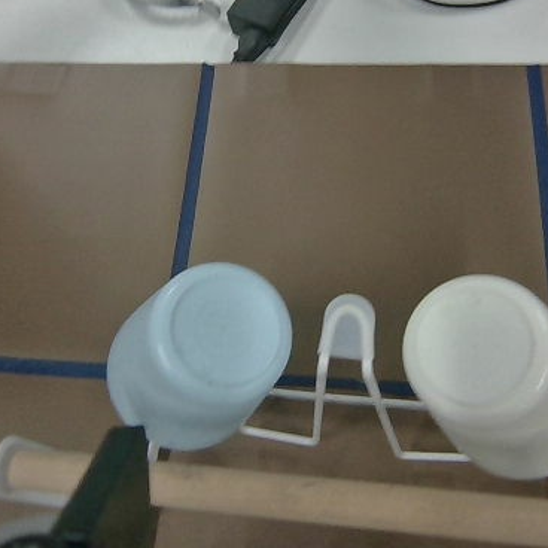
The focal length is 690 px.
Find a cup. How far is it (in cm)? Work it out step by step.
Position in the image: (200, 355)
Endpoints: (146, 302), (254, 409)
Apparent size = √((254 - 146)² + (409 - 302)²) = 152 px
Actual size ≈ 6.3 cm
Distance from the camera = focal length · actual size / apparent size = 690 · 6.3 / 152 = 28.6 cm
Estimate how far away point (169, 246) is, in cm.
46.0
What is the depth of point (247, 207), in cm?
46.7
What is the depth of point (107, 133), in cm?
50.8
